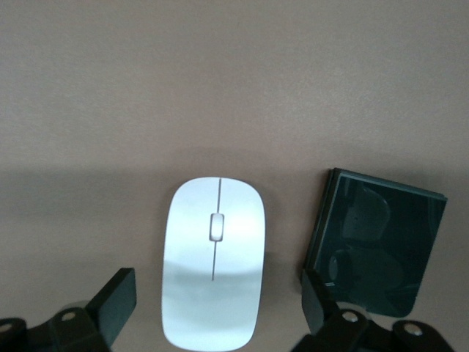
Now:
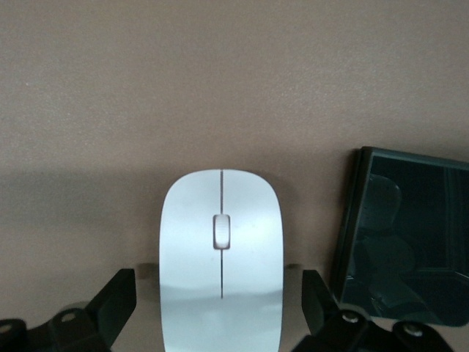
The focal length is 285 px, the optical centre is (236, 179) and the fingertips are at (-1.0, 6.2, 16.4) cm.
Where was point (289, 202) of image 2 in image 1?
[272, 208]
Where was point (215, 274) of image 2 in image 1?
[209, 261]
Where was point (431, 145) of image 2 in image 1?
[389, 171]
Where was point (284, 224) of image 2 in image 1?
[267, 225]
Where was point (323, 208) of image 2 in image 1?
[299, 215]
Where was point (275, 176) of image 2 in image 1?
[263, 186]
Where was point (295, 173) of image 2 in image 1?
[279, 185]
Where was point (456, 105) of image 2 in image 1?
[411, 140]
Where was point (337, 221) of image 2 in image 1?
[310, 227]
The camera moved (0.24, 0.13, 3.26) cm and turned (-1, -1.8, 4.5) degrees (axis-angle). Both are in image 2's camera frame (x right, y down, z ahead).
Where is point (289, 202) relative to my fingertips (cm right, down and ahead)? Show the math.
In image 1: (272, 208)
Lens distortion: small
With the camera's turn undone = (272, 208) rotated by (1, 1.8, -4.5) degrees = (283, 200)
Parallax in x = 283 − 289 = -6 px, too small to triangulate
Depth ≈ 14.7 cm
Right of the camera = (x − centre x) × depth / focal length = (289 − 236) × 14.7 / 285 = 2.7 cm
Down from the camera = (y − centre y) × depth / focal length = (202 − 179) × 14.7 / 285 = 1.2 cm
From the fingertips = (right, down, depth) − fingertips = (2.7, 1.2, 14.7) − (-1.0, 6.2, 16.4) = (3.7, -5.0, -1.7) cm
Between the fingers? no
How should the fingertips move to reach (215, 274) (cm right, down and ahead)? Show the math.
In image 1: (209, 261)
Lens distortion: small
With the camera's turn undone = (209, 261) rotated by (1, 1.8, -4.5) degrees = (224, 257)
Parallax in y = 257 − 274 = -17 px
Pixels from centre = 257 − 179 = 78 px
Depth = (focal length × move down − pixels from centre × move ahead) / parallax = (285 × 0.13 − 78 × 3.26) / (-17) = (37.05 − 254.28) / (-17) = -217.23 / (-17) = 12.8 cm
Right of the camera = (x − centre x) × depth / focal length = (215 − 236) × 12.8 / 285 = -0.9 cm
Down from the camera = (y − centre y) × depth / focal length = (274 − 179) × 12.8 / 285 = 4.3 cm
From the fingertips = (right, down, depth) − fingertips = (-0.9, 4.3, 12.8) − (-1.0, 6.2, 16.4) = (0.1, -1.9, -3.6) cm
Between the fingers? no
